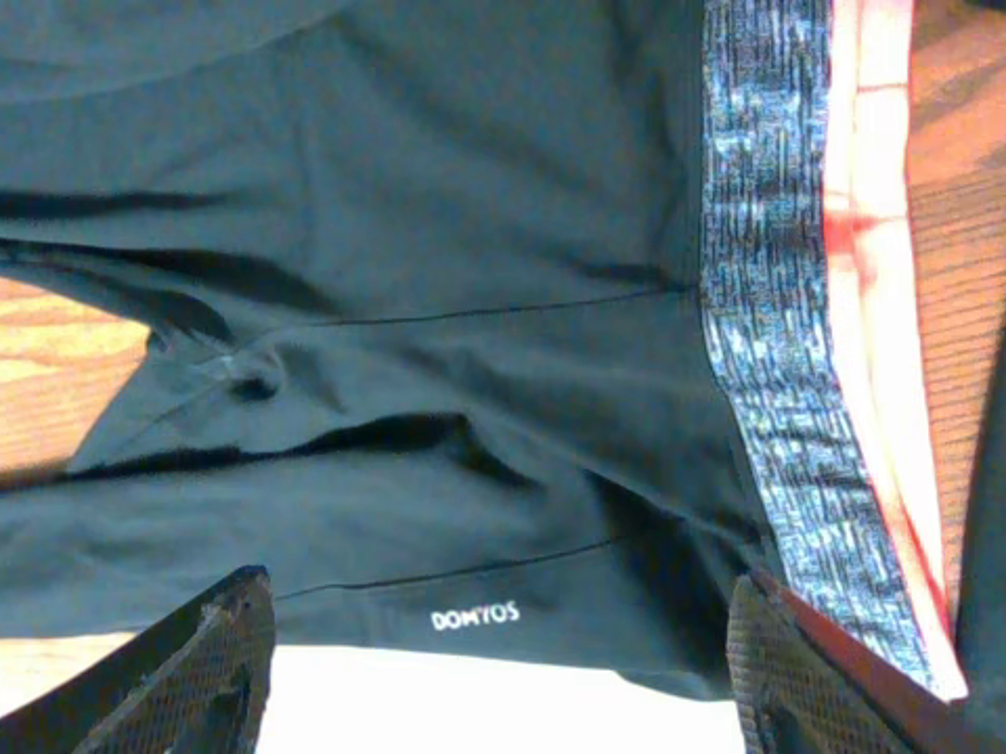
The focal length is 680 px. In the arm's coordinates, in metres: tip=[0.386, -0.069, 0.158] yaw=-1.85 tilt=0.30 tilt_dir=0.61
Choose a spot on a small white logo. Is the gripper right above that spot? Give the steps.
Small white logo: pixel (493, 614)
Spot straight below the gripper: (611, 366)
Offset right in the picture ~ -0.042 m
Offset up in the picture ~ -0.106 m
Picture right, in the arm's axes = (cos(yaw), sin(yaw)) = (cos(-1.85), sin(-1.85)) = (-0.276, -0.961)
Picture up, in the arm's axes = (-sin(yaw), cos(yaw)) = (0.961, -0.276)
Move = offset right * picture right + offset up * picture up = -0.042 * (-0.276, -0.961) + (-0.106) * (0.961, -0.276) = (-0.090, 0.070) m
Goal = tip + move = (0.386, -0.069) + (-0.090, 0.070) = (0.296, 0.001) m
Distance to move = sqrt((-0.090)**2 + 0.070**2) = 0.114 m
Lined up (within 0.02 m)? 0.114 >= 0.02, so no
